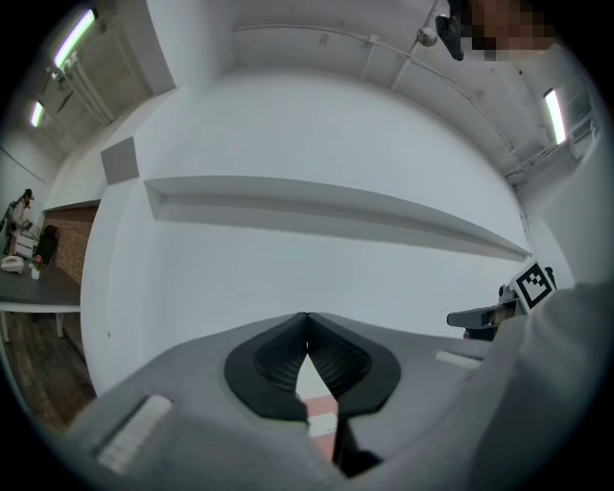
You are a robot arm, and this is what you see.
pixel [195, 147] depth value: 53.6 centimetres
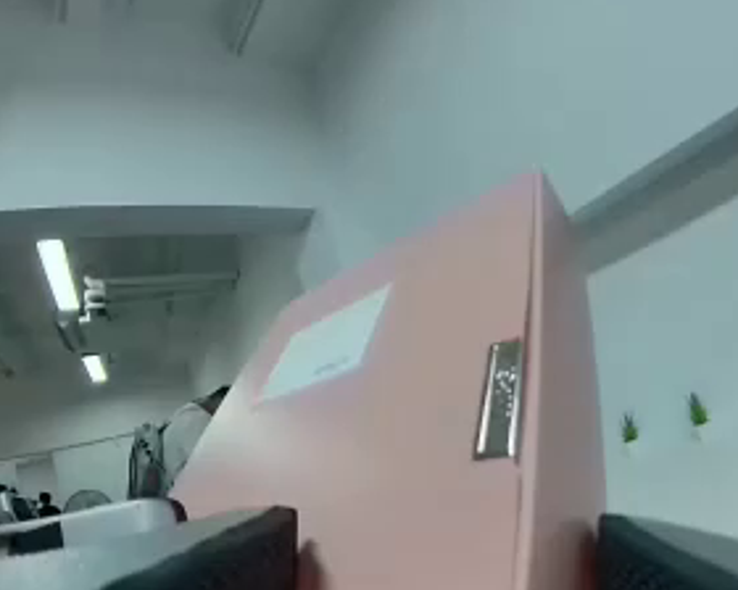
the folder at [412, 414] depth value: 10.5 centimetres
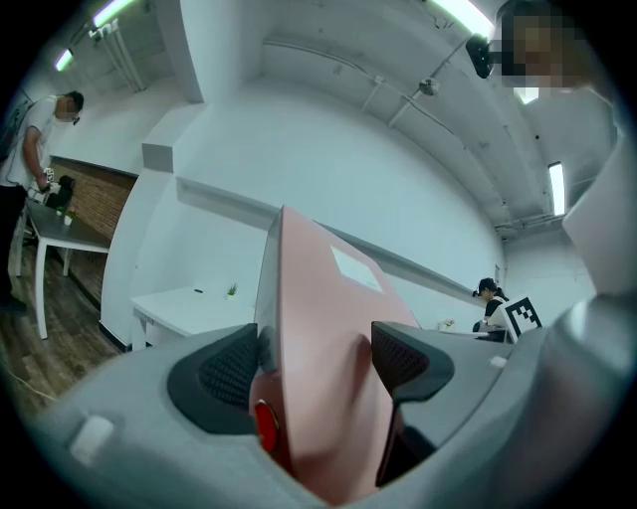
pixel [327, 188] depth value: 116.5 centimetres
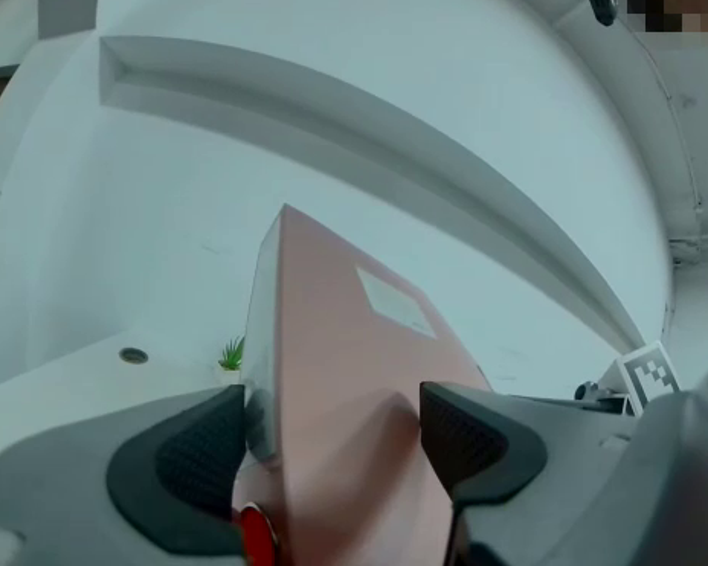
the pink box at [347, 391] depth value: 8.3 centimetres
